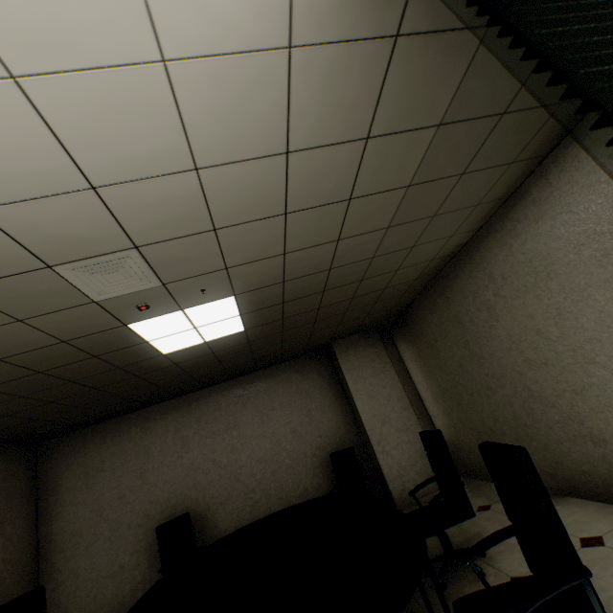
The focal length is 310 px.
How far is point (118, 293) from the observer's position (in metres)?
2.32

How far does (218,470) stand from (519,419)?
467 cm

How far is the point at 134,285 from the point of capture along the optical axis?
2.30 m

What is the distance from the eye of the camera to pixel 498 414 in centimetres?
415

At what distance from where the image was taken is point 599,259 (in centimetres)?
253

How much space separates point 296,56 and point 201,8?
40 cm

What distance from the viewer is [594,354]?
2.77m

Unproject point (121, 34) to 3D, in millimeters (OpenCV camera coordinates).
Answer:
(-635, -931, 1051)

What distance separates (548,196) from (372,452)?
457 centimetres

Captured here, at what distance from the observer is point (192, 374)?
4.79 meters

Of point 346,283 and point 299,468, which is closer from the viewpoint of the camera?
point 346,283

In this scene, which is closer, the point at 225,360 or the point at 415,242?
the point at 415,242

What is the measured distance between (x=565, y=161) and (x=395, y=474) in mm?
4845

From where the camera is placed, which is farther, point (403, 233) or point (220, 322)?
point (220, 322)

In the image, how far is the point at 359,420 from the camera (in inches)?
220

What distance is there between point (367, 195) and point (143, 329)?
239 cm

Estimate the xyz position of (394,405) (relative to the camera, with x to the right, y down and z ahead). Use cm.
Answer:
(161, 182, 562)

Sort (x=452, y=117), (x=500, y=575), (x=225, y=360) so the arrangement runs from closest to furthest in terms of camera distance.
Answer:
(x=452, y=117) → (x=500, y=575) → (x=225, y=360)

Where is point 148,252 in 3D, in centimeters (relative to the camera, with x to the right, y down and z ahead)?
(-105, -36, 204)

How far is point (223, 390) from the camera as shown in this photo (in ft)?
19.3

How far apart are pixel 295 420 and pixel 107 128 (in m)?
5.35

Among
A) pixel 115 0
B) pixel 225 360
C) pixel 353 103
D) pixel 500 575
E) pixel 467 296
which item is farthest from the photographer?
pixel 225 360

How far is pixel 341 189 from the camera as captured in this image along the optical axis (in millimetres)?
2139
